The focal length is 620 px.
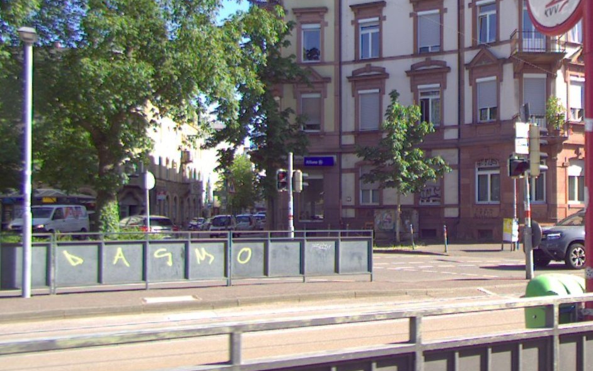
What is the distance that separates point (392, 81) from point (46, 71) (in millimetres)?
17732

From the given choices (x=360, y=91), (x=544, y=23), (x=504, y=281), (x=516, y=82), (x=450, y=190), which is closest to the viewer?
(x=544, y=23)

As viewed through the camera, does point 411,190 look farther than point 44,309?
Yes

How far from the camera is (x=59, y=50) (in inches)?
772

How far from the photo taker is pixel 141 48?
18.3 meters

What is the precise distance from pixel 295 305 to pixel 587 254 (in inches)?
290

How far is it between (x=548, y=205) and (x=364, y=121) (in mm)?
10467

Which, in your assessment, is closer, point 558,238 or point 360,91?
point 558,238

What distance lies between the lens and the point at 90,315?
936 centimetres

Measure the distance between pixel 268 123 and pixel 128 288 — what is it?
59.8 feet

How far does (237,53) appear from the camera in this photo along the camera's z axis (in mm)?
17934

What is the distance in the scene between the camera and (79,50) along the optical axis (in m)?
18.7

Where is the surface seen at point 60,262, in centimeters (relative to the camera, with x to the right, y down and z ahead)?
(-380, 124, 1116)

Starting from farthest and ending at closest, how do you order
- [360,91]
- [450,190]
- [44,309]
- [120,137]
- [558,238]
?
[360,91]
[450,190]
[120,137]
[558,238]
[44,309]

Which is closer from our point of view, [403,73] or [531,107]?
[531,107]

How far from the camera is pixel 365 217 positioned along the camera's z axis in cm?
3207

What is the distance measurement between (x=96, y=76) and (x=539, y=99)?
754 inches

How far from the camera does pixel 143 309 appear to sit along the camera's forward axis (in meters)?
9.70

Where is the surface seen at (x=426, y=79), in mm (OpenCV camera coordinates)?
(6512, -5081, 30514)

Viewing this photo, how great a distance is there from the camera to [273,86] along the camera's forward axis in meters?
33.9

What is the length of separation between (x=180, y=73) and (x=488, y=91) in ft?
54.2

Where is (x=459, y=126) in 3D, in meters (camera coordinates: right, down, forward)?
(7.90, -2.77, 29.32)

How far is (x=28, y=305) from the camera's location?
949 cm
